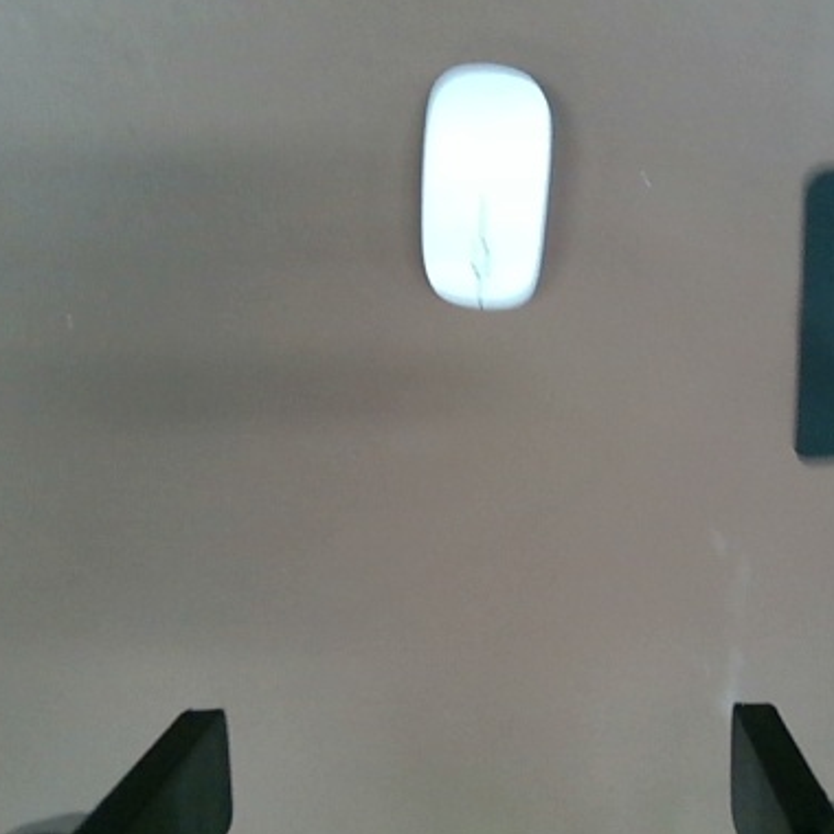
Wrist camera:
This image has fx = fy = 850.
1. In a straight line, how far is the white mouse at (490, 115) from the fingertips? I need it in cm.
29.4cm
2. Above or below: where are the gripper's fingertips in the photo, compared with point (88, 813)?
above
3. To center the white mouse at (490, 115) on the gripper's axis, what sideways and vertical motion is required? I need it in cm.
left by 1.2cm and up by 17.2cm
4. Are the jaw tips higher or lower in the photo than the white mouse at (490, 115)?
lower
